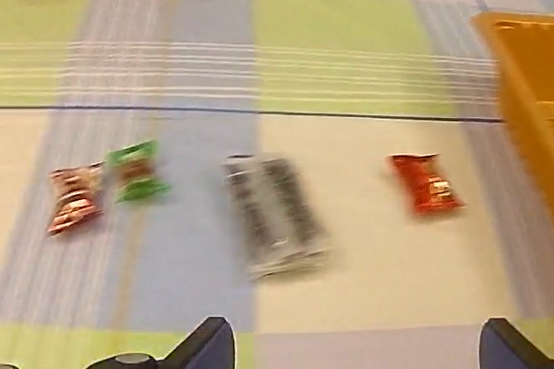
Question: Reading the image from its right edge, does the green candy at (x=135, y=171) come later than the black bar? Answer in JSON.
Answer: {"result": "yes"}

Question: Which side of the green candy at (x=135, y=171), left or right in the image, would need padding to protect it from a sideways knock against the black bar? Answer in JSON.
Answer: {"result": "right"}

